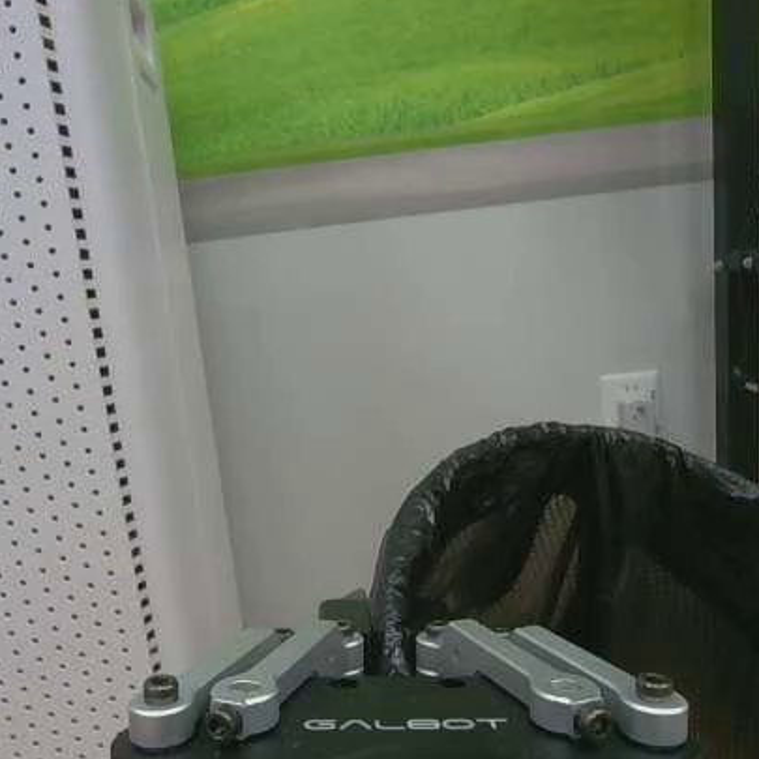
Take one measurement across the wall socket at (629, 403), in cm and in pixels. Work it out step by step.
Real span ≈ 7.9 cm
Edge pixels: (602, 404), (659, 402)
Span in the image = √((659 - 602)² + (404 - 402)²) = 57 px
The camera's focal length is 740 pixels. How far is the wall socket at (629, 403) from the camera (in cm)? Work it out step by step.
Depth = focal length × real span / span in the image = 740 × 7.9 / 57 = 102.6 cm
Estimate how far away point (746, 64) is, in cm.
87.5
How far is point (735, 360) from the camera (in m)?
0.937
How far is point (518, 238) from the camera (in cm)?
103.9
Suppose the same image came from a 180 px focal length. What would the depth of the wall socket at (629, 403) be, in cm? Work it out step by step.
Depth = focal length × real span / span in the image = 180 × 7.9 / 57 = 24.9 cm
